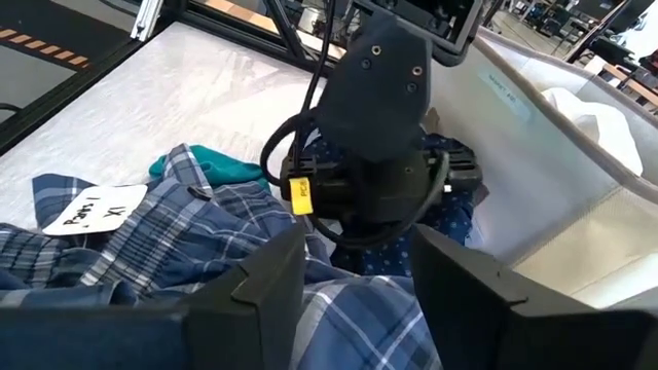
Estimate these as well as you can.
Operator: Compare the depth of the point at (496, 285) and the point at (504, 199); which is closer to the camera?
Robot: The point at (496, 285).
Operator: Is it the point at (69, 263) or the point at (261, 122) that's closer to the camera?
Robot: The point at (69, 263).
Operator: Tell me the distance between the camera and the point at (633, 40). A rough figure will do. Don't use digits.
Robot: Three hundred thirty-seven centimetres.
